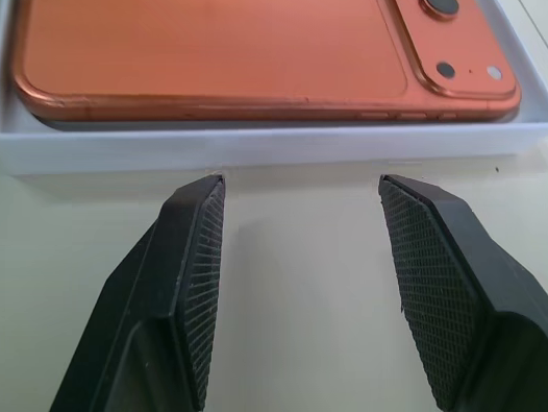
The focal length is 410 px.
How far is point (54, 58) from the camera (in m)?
0.11
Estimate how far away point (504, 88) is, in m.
0.15
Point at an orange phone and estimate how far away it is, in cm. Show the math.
Position in the image: (368, 41)
Opposite edges: (17, 17), (484, 17)
Size in the image = 484 - 17 = 467 px
Physical size ≈ 17.3 cm
Depth = focal length * physical size / size in the image = 410 * 17.3 / 467 = 15.2 cm
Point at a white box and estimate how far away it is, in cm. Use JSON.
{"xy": [29, 146], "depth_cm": 10.4}
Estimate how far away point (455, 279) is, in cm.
6.3
